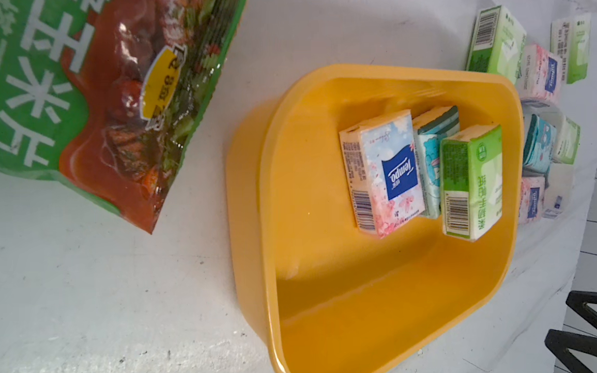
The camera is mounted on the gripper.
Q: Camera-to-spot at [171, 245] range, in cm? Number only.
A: 18.7
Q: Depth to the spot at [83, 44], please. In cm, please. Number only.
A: 10.9
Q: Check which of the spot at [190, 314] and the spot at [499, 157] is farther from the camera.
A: spot at [499, 157]
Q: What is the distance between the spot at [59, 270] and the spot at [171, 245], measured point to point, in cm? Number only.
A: 5.1
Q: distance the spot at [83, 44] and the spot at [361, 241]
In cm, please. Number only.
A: 21.6
